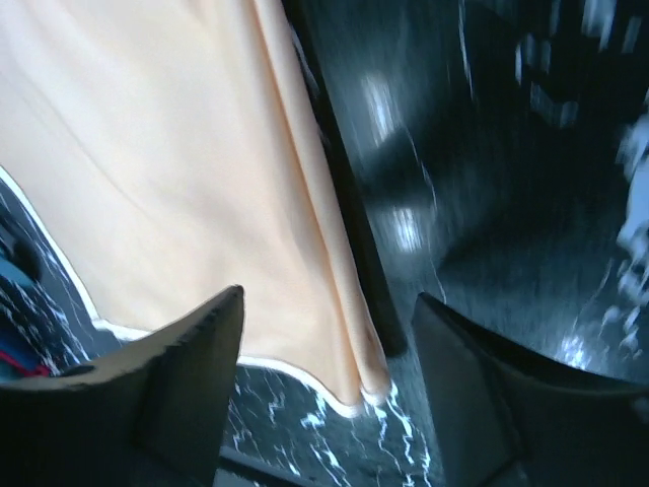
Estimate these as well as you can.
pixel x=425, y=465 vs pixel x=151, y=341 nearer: Pixel x=151, y=341
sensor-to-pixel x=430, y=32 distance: 113 millimeters
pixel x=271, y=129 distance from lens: 150 millimeters
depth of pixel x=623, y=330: 131 millimeters
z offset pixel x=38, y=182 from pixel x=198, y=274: 39 millimeters
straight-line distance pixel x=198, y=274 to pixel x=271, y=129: 109 millimeters
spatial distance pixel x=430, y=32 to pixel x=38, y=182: 271 millimeters
